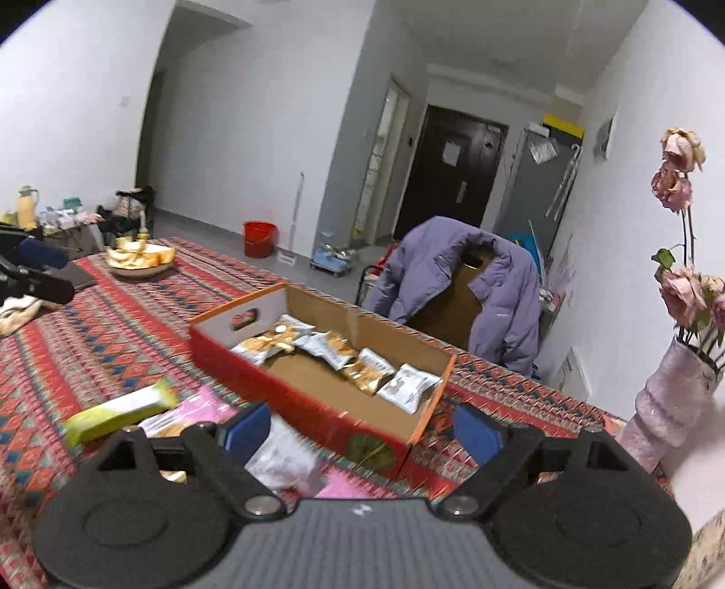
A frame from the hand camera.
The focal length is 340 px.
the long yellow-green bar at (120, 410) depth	299 millimetres
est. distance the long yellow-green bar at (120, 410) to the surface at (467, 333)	1137 millimetres
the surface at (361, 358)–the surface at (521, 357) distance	858 millimetres
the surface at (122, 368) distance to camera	386 millimetres
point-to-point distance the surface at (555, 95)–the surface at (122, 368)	4042 millimetres
